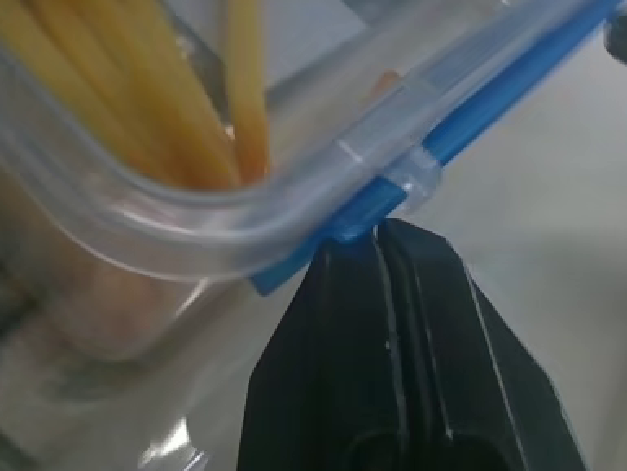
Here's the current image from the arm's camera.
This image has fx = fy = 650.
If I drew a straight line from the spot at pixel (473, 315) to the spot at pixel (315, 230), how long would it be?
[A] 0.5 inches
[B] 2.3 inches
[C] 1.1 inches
[C]
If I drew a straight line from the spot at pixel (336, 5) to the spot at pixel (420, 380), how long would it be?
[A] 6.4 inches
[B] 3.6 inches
[A]
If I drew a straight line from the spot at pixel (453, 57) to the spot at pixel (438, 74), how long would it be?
0.2 inches.
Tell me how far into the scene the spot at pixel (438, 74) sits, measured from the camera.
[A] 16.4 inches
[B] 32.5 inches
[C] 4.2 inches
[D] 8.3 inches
[C]
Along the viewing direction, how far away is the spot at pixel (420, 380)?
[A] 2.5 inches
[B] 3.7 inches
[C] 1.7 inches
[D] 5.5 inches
[A]
